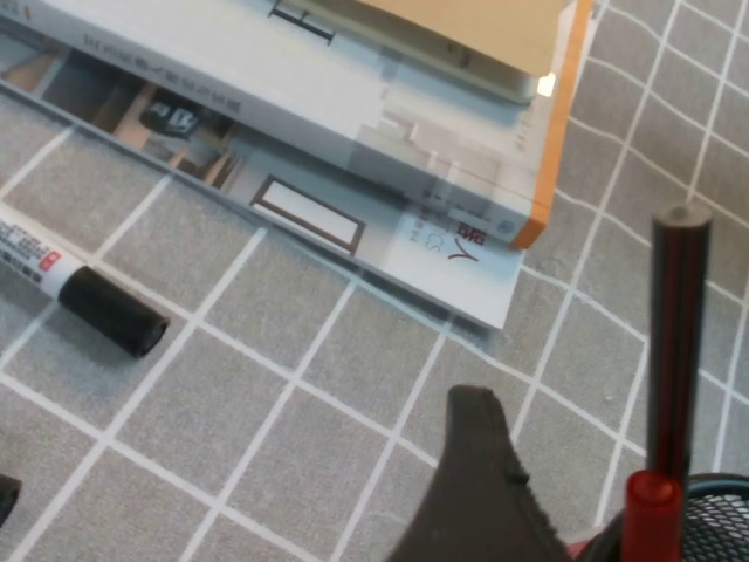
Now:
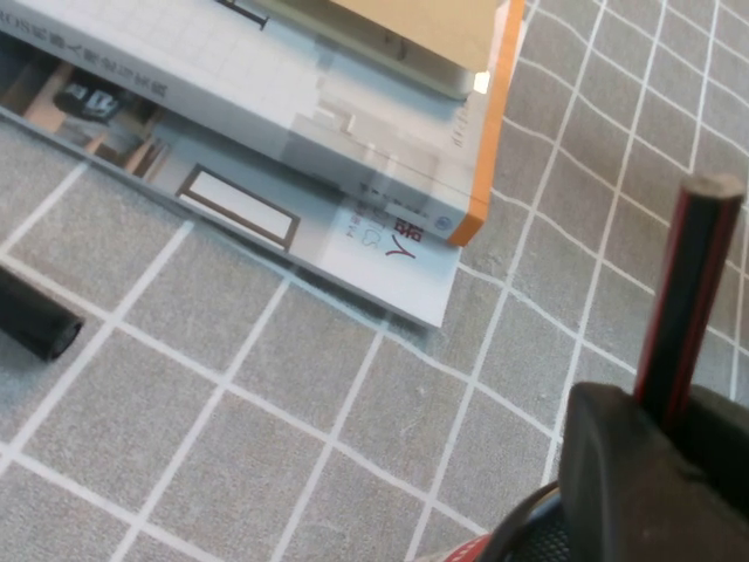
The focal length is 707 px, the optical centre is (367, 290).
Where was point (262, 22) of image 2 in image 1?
[329, 37]
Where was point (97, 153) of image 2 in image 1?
[179, 167]
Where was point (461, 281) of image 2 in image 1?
[525, 283]
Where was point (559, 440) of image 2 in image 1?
[626, 442]
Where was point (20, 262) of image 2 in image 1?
[112, 268]
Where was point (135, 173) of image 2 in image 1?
[213, 185]
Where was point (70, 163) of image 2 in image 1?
[156, 176]
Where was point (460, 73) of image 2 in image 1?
[523, 77]
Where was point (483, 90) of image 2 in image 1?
[548, 93]
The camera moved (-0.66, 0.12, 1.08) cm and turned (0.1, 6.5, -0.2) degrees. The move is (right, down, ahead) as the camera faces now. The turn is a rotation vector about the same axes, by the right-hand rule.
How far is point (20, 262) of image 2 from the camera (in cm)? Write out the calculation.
Match in image 1: (112, 268)
Lens distortion: small
Corrected for the turn = (112, 268) rotated by (-0.1, -6.5, 0.2) degrees = (17, 267)
Parallax in y = 267 - 262 = 5 px, too small to triangulate
Estimated depth ~ 21.5 cm
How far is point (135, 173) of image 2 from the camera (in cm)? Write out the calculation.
Match in image 1: (213, 185)
Lens distortion: small
Corrected for the turn = (213, 185) rotated by (-0.1, -6.5, 0.2) degrees = (127, 182)
Parallax in y = 182 - 173 = 9 px, too small to triangulate
Estimated depth ~ 24.0 cm
